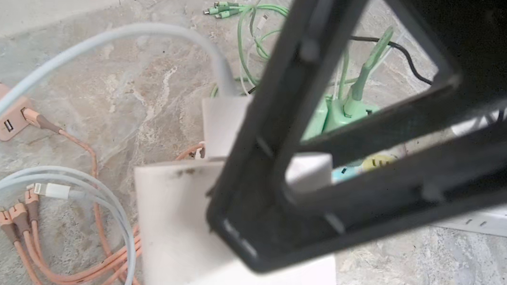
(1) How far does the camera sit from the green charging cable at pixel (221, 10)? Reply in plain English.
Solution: The camera sees the green charging cable at pixel (221, 10) at a depth of 47.5 cm.
